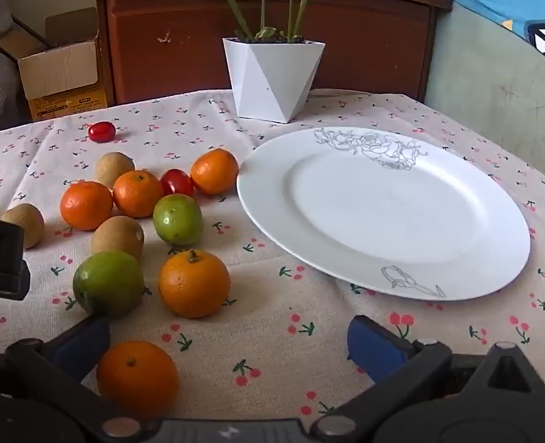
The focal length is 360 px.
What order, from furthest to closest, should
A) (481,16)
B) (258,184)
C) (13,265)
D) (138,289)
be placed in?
(481,16), (258,184), (138,289), (13,265)

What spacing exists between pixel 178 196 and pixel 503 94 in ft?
1.402

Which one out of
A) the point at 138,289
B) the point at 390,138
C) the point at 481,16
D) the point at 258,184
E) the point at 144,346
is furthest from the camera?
the point at 481,16

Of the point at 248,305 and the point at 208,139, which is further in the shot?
the point at 208,139

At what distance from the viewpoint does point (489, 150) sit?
1.145ft

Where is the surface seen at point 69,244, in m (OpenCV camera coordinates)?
(-0.117, 0.013, 0.189)

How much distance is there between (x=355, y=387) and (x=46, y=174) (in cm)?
27.0

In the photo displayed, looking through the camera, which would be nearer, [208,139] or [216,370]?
[216,370]

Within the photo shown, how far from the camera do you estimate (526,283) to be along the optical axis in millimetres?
187

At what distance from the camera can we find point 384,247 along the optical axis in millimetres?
200

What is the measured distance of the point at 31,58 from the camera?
416 millimetres

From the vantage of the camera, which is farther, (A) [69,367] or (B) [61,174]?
(B) [61,174]

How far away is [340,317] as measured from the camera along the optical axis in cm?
16.3

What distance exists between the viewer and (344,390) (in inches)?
5.22

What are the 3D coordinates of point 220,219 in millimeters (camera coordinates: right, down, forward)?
(-32, -1, 223)

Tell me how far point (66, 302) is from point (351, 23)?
0.450 m

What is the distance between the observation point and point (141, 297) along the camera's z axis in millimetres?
153

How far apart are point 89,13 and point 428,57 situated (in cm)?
67.1

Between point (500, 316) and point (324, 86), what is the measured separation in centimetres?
38.2

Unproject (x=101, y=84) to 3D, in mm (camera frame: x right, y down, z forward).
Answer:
(-258, -215, 493)

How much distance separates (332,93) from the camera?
464 mm

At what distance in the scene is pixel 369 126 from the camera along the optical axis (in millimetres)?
382

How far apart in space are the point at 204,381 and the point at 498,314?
156 mm
